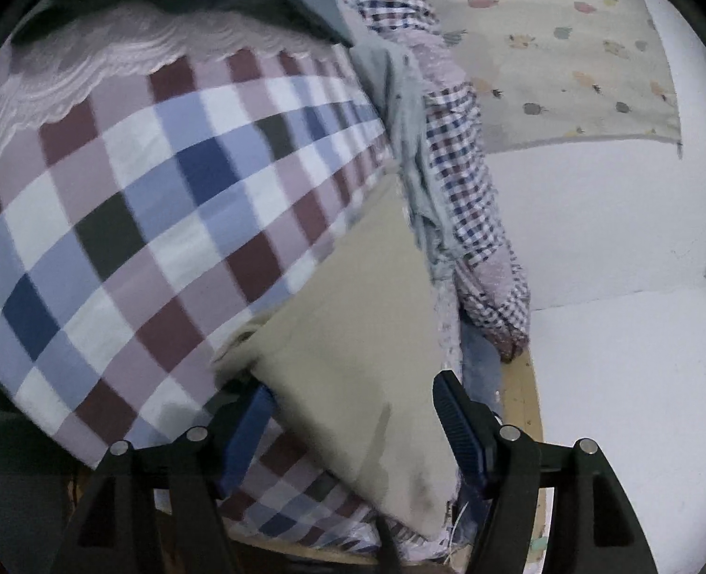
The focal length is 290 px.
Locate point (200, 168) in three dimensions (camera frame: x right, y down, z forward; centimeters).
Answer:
(-6.1, -4.8, 9.8)

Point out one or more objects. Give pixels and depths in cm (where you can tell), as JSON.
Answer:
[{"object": "small-checked shirt", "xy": [471, 200], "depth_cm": 90.6}, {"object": "white wall", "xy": [593, 219], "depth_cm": 118.0}, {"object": "big checked bedcover", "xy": [135, 219], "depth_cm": 8.2}, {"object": "crumpled grey-green garment", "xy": [414, 162], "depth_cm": 48.4}, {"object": "beige cloth", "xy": [358, 332]}, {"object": "pale spotted sheet", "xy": [570, 59]}]

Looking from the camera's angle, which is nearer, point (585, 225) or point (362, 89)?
point (362, 89)

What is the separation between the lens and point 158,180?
0.085 metres

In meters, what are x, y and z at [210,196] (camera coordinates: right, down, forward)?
(-0.057, -0.037, 0.103)

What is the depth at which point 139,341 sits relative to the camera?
89 mm

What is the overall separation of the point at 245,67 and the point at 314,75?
0.077m

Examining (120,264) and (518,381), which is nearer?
(120,264)

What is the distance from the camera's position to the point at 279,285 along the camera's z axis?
13.5cm

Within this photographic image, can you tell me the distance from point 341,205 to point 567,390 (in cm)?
159.2

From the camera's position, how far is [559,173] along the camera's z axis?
1.118 m

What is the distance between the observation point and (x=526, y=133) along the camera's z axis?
1064 mm

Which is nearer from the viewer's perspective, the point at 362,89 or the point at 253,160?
the point at 253,160

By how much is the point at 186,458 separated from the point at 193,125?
120mm

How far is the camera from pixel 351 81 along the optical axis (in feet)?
0.988

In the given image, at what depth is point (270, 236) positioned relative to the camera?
0.129 m

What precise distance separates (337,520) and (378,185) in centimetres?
30.7

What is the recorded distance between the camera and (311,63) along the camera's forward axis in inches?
6.61
